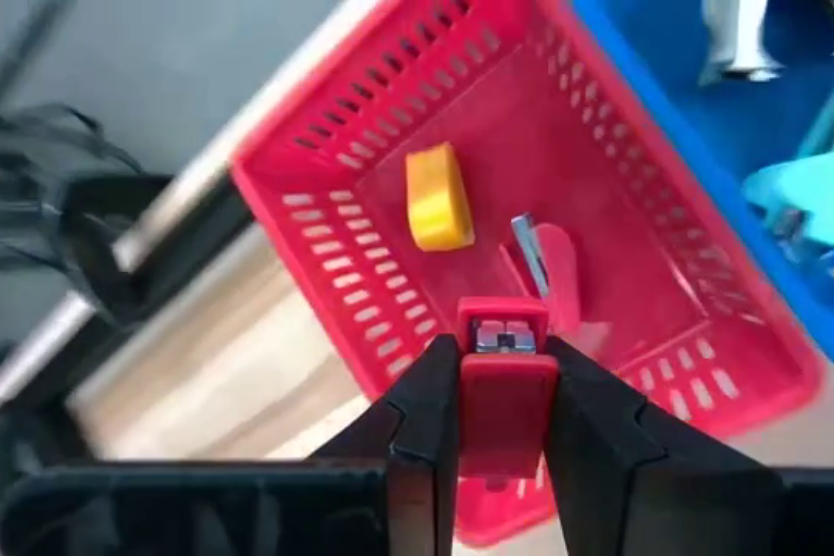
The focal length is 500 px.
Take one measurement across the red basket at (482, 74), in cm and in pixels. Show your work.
Real size ~ 11.2 cm
Edge pixels: (354, 371), (670, 147)
Apparent size = sqrt((670 - 354)**2 + (371 - 147)**2) = 387 px
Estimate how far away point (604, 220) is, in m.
0.183
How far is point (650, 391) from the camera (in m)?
0.166
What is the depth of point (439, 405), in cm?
7.3
